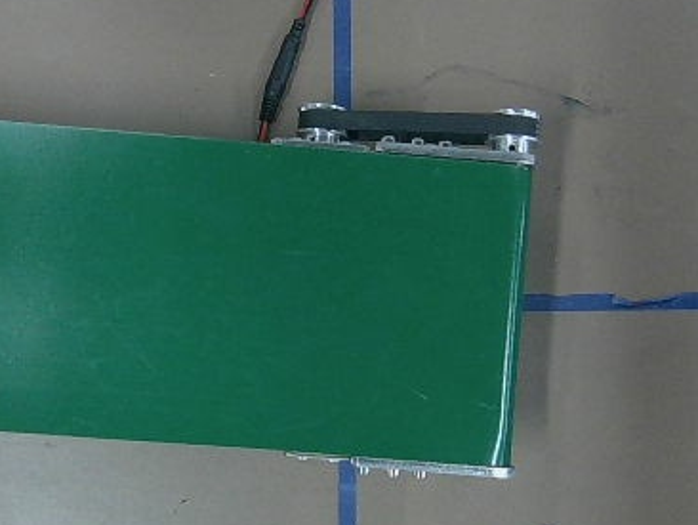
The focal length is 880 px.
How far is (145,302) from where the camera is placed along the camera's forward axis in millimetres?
430

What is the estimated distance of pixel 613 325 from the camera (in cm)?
51.6

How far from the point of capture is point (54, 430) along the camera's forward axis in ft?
1.384

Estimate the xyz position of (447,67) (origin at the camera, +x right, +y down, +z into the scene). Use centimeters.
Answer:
(5.6, -11.1, 51.9)

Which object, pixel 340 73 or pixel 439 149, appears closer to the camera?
pixel 439 149

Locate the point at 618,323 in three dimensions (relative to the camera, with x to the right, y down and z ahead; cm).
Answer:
(15.7, 3.6, 51.7)

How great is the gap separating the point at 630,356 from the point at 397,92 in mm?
204

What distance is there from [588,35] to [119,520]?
15.29 inches

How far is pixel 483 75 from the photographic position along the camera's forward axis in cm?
52.1

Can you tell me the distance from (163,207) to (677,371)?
0.309 m

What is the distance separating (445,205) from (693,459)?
22.3 cm

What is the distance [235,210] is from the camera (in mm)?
435

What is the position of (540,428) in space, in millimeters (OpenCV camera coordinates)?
(111, 97, 509)

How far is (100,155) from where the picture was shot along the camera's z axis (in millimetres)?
433

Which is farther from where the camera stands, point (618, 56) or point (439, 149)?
point (618, 56)

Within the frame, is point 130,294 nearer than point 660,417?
Yes

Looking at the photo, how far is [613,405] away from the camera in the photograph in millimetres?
513

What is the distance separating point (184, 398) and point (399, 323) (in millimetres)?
112

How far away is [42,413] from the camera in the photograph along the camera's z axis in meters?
0.422

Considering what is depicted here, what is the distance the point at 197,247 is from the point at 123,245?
36mm

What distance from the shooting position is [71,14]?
506mm
